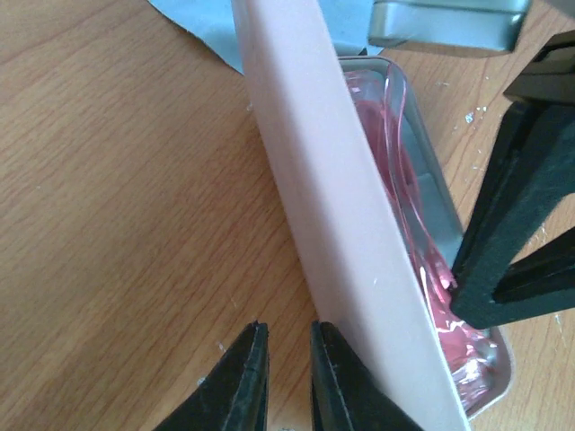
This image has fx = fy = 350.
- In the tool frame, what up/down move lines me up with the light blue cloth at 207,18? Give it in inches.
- 3.4 inches up
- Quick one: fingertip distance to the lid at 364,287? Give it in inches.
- 1.3 inches
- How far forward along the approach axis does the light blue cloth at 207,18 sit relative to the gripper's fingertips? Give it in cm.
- 10.6 centimetres
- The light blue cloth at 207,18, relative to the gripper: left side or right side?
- Left
